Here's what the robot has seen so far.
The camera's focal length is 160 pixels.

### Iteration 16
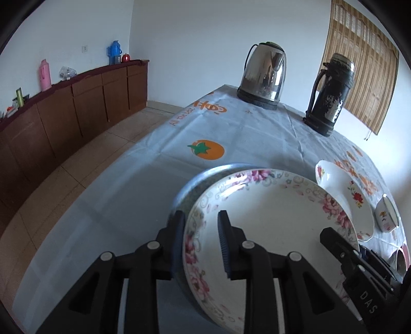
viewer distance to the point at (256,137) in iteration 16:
30.4cm

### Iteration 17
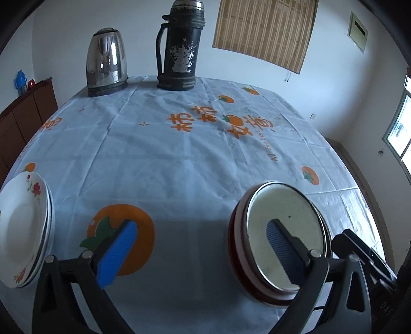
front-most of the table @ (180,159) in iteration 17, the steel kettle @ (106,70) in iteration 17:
the table
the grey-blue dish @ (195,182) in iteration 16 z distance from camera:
15.2cm
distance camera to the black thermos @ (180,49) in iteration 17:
35.5cm
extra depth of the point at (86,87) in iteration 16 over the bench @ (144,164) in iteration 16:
89.4cm
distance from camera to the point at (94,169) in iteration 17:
21.0cm
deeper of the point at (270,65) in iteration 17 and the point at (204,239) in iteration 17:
the point at (270,65) in iteration 17
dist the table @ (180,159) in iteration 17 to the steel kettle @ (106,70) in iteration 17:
44.4cm
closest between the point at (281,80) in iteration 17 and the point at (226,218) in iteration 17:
the point at (226,218) in iteration 17
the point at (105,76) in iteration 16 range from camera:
124.8cm
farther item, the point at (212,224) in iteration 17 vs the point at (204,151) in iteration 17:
the point at (204,151) in iteration 17
